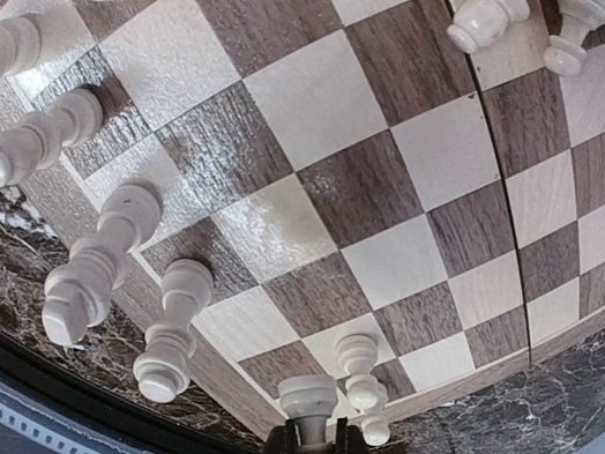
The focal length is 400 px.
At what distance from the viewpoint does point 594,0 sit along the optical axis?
73 millimetres

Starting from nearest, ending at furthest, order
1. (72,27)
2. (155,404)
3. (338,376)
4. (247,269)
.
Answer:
(72,27) → (247,269) → (338,376) → (155,404)

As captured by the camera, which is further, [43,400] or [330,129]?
[43,400]

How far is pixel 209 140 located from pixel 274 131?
0.018m

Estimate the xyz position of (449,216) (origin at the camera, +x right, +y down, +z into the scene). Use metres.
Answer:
(0.048, -0.004, 0.122)

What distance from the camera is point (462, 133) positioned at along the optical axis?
4.25 inches

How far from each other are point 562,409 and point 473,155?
0.864 ft

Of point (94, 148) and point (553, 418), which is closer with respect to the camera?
point (94, 148)

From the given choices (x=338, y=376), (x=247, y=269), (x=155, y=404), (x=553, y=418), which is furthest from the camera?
(x=553, y=418)

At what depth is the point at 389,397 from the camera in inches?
6.74

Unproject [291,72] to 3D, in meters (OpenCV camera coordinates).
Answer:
(-0.003, -0.041, 0.099)

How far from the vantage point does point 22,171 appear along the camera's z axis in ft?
0.232

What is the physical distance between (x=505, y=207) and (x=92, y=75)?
13.4 cm

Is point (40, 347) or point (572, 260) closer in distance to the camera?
point (572, 260)

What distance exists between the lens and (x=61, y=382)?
20.0cm

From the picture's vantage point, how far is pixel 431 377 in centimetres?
16.4

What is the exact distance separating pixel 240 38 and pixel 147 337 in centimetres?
8.5

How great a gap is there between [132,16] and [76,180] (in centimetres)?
5.4

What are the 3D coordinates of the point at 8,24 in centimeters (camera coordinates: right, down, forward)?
(-8.0, -5.5, 7.7)

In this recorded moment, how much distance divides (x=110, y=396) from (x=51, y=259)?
102 millimetres

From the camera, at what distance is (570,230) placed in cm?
12.7

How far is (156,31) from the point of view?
0.091 m

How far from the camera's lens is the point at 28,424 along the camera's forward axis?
0.223 meters
